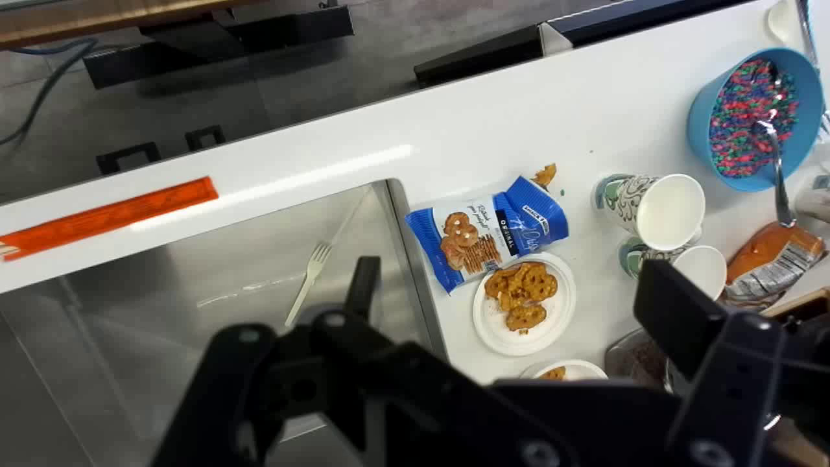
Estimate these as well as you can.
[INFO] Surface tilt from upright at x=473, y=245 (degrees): 67°
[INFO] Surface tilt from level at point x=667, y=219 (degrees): 3°
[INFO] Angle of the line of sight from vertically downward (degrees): 20°
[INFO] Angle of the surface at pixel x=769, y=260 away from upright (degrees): 13°
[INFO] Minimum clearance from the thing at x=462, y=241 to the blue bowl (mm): 219 mm
